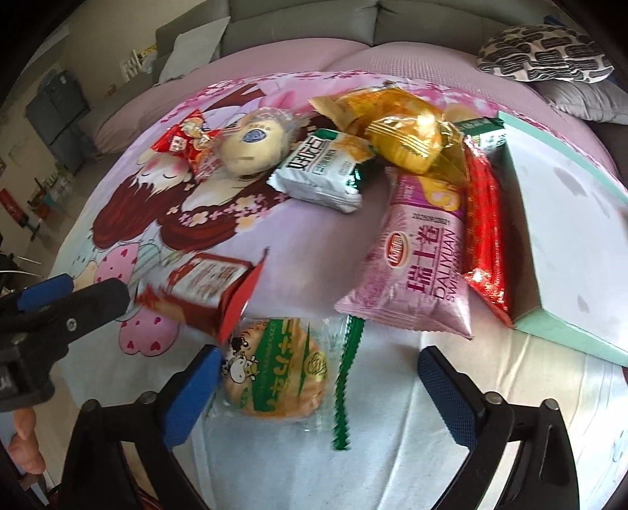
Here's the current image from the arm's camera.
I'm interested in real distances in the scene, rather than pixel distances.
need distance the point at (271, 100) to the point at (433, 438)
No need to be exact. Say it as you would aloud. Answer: Thirty-seven centimetres.
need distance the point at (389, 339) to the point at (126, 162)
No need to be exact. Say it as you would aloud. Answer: Forty-two centimetres.
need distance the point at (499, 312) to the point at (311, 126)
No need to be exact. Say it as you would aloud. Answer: Twenty-three centimetres.
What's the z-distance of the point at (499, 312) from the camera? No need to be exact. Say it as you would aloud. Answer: Ten centimetres.
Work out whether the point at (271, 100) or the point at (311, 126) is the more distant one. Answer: The point at (271, 100).
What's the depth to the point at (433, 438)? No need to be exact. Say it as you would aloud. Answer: Nine centimetres.
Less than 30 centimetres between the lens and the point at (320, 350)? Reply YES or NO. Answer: YES.
